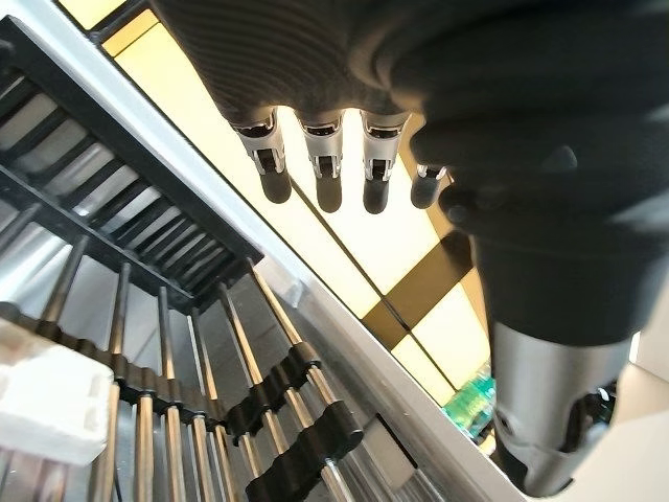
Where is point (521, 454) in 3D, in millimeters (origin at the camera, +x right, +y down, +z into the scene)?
(56, 57, 102)

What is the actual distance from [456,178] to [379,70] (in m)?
0.026

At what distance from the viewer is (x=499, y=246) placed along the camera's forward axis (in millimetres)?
66

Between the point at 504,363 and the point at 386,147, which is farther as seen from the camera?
the point at 386,147

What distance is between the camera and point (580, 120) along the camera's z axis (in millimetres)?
49

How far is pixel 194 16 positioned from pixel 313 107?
3.2 centimetres

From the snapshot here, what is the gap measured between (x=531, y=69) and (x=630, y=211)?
0.089ft

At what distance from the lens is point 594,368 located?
70 mm

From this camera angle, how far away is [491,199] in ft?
0.207

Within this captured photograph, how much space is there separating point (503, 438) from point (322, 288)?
39.4 centimetres

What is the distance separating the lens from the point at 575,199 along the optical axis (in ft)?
0.177

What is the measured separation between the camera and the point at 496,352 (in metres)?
0.086

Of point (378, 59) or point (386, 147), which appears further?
point (386, 147)

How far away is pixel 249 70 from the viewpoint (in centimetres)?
7.7

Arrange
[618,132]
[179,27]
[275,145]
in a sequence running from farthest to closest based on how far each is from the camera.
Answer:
[275,145]
[179,27]
[618,132]

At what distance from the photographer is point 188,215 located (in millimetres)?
394

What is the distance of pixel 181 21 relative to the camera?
2.62 inches

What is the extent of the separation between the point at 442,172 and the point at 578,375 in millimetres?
103

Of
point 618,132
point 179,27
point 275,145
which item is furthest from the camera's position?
point 275,145

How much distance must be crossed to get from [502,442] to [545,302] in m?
0.064

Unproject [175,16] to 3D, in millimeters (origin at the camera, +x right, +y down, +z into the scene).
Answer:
(-33, -51, 65)

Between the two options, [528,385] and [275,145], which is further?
[275,145]

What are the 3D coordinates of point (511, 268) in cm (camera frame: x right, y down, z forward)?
(3.5, 0.0, 6.7)
